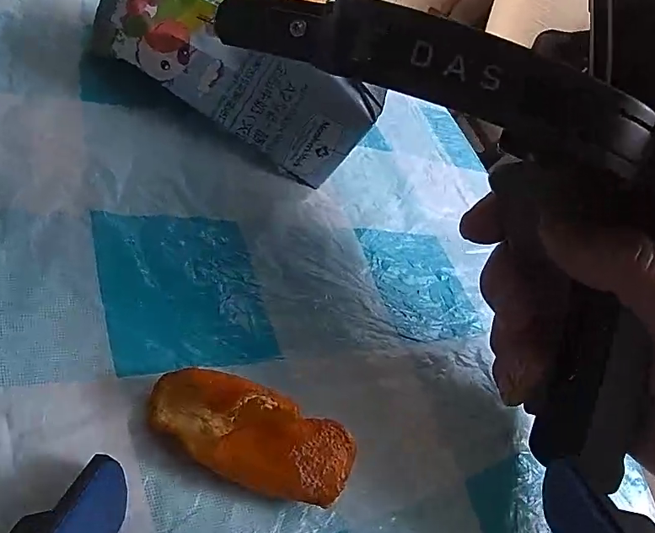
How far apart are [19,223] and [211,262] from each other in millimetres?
65

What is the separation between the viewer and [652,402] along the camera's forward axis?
0.15 metres

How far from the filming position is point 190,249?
16.9cm

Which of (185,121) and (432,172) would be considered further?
(432,172)

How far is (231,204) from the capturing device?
19.2 centimetres

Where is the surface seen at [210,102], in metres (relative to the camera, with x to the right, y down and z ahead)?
(-0.046, -0.065, 0.196)

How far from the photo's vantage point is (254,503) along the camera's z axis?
0.426 feet

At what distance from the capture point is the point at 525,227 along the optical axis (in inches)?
6.36

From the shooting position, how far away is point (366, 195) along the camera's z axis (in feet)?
0.81

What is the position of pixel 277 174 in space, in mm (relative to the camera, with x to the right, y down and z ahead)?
(-21, -39, 218)

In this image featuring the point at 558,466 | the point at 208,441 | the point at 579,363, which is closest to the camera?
the point at 558,466

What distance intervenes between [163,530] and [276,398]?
0.04 metres

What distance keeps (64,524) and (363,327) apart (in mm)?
134

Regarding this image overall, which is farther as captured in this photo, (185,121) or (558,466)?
(185,121)

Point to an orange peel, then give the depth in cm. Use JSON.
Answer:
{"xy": [255, 436], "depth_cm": 12.1}

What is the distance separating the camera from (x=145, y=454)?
121 millimetres

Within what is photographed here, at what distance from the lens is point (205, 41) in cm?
18.7

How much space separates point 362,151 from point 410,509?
7.07 inches
